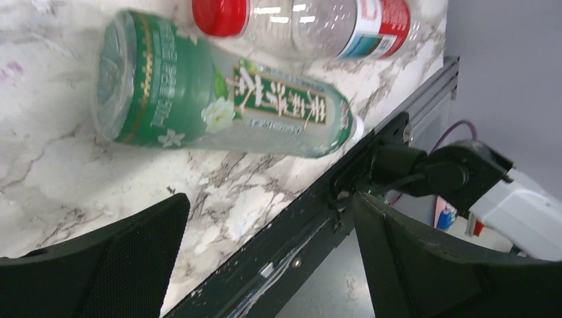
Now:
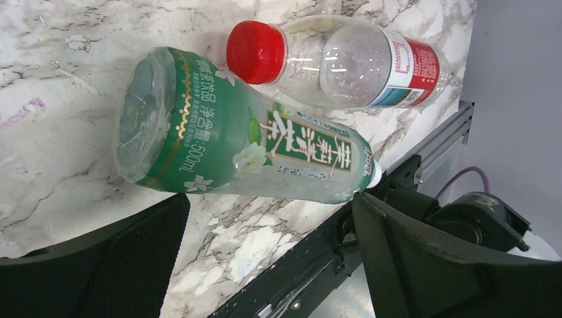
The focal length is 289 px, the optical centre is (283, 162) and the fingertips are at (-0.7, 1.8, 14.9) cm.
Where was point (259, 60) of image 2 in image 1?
[222, 13]
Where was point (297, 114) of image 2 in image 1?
[266, 70]
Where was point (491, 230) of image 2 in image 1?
[477, 167]
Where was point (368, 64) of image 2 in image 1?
[332, 10]
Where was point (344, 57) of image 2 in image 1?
[311, 6]
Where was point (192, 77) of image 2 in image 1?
[152, 37]
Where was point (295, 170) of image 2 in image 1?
[266, 124]
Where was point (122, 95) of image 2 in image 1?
[96, 57]
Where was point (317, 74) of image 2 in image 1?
[283, 24]
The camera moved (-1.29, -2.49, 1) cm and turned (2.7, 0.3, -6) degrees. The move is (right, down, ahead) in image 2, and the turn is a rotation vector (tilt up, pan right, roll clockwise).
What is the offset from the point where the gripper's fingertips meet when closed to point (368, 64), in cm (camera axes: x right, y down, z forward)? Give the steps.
Match in image 1: (332, 10)
Lens distortion: small
With the camera's turn undone = (332, 10) rotated by (-2.7, -0.3, 6) degrees = (344, 33)
Disparity in y = 33 - 64 = -31 px
Pixels from centre = 33 - 162 = -129 px
Depth = (focal length * move down - pixels from centre * move ahead) / disparity = (289 * (-2.49) - (-129) * 1) / (-31) = (-719.61 - (-129)) / (-31) = -590.61 / (-31) = 19.1 cm
Right of the camera = (x - centre x) * depth / focal length = (368 - 283) * 19.1 / 289 = 5.6 cm
Down from the camera = (y - centre y) * depth / focal length = (64 - 162) * 19.1 / 289 = -6.5 cm
From the fingertips = (right, down, depth) - fingertips = (5.6, -6.5, 19.1) - (-0.7, 1.8, 14.9) = (6.3, -8.3, 4.2) cm
Is that point where the fingertips would close? no
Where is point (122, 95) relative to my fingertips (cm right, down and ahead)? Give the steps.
Match in image 1: (96, 57)
Lens distortion: small
With the camera's turn undone = (96, 57) rotated by (-2.7, -0.3, 6) degrees = (108, 53)
Disparity in y = 53 - 95 = -42 px
Pixels from centre = 53 - 162 = -109 px
Depth = (focal length * move down - pixels from centre * move ahead) / disparity = (289 * (-2.49) - (-109) * 1) / (-42) = (-719.61 - (-109)) / (-42) = -610.61 / (-42) = 14.5 cm
Right of the camera = (x - centre x) * depth / focal length = (122 - 283) * 14.5 / 289 = -8.1 cm
Down from the camera = (y - centre y) * depth / focal length = (95 - 162) * 14.5 / 289 = -3.4 cm
From the fingertips = (right, down, depth) - fingertips = (-8.1, -3.4, 14.5) - (-0.7, 1.8, 14.9) = (-7.4, -5.2, -0.4) cm
Is that point where the fingertips would close? no
